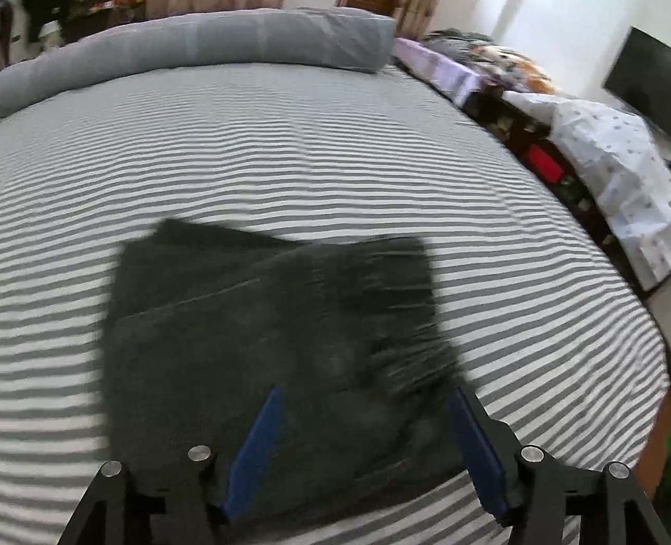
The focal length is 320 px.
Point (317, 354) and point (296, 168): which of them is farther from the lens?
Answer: point (296, 168)
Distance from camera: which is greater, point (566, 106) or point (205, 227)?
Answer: point (566, 106)
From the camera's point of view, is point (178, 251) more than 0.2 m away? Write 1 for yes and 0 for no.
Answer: 1
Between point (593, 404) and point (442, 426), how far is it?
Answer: about 0.217 m
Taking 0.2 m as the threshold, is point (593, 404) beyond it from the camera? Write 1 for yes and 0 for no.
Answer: 1
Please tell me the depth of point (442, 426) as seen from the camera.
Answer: about 0.212 m
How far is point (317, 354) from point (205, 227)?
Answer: about 0.157 m
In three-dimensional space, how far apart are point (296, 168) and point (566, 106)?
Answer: about 1.558 m
